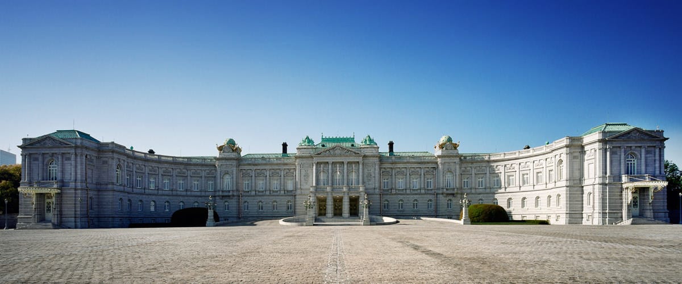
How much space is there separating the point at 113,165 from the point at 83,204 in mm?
7441

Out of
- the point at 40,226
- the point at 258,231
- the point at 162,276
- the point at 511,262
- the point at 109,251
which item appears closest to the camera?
the point at 162,276

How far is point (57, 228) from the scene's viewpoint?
6538 cm

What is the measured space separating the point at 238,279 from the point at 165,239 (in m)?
22.0

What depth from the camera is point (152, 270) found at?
19.5m

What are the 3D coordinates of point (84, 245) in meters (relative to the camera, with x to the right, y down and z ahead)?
(-15.10, 6.12, 31.14)

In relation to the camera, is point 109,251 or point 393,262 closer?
point 393,262

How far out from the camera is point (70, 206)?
6800 centimetres

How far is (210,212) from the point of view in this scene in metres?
68.4

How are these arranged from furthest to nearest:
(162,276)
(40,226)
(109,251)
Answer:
(40,226) > (109,251) > (162,276)

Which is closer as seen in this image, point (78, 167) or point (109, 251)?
point (109, 251)

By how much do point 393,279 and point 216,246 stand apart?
16314mm

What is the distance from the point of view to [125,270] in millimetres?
19406

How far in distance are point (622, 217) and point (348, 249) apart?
5129cm

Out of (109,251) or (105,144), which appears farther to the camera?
(105,144)

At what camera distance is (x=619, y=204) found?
217 feet

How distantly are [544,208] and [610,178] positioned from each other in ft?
46.1

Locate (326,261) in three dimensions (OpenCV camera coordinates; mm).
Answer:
(-608, 5017, 22141)

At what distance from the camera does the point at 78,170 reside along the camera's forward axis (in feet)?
227

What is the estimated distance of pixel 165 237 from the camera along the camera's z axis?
132ft

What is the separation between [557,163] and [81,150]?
65.5 meters

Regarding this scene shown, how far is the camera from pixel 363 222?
6869 centimetres

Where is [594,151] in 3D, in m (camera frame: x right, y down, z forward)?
(32.96, 1.22, 68.56)
